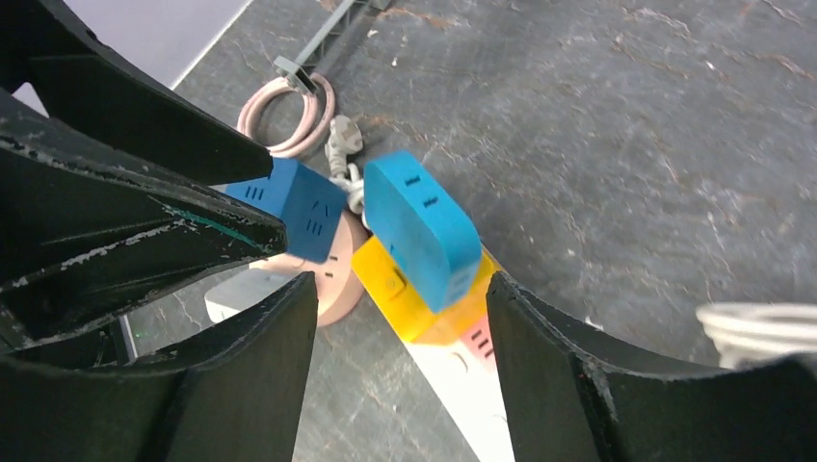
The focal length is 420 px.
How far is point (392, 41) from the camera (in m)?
0.376
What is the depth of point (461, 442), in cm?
26.6
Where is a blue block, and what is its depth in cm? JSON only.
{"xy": [421, 225], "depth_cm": 15.9}
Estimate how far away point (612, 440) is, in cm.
6.2
